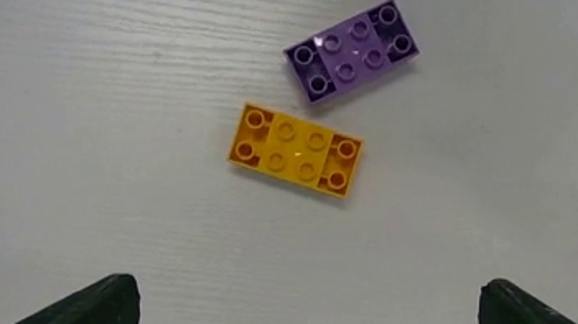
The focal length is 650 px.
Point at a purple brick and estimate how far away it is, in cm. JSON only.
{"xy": [354, 51], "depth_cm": 32.2}
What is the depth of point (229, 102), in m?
0.34
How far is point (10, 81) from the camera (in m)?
0.33
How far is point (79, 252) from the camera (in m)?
0.33
